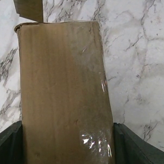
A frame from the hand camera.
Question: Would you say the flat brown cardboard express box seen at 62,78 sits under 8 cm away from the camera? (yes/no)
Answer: No.

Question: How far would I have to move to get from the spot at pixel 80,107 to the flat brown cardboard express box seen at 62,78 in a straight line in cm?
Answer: 2.4

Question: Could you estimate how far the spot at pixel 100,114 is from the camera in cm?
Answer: 14.1

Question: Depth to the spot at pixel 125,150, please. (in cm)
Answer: 11.2

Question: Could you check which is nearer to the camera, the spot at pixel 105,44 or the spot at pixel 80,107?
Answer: spot at pixel 80,107

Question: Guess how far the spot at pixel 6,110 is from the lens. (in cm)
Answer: 35.7

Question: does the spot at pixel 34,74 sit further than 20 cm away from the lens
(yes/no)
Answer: No.

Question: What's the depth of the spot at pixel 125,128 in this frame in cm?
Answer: 12.8

